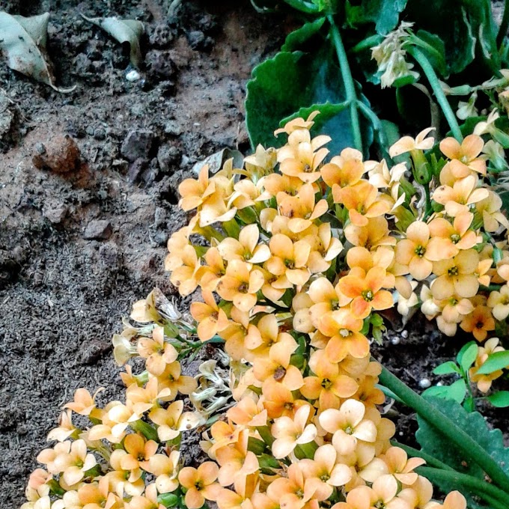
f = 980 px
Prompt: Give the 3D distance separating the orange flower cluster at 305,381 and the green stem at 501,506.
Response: 3.0in

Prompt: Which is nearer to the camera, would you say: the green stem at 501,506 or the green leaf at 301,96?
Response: The green stem

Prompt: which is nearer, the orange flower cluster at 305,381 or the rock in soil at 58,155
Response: The orange flower cluster

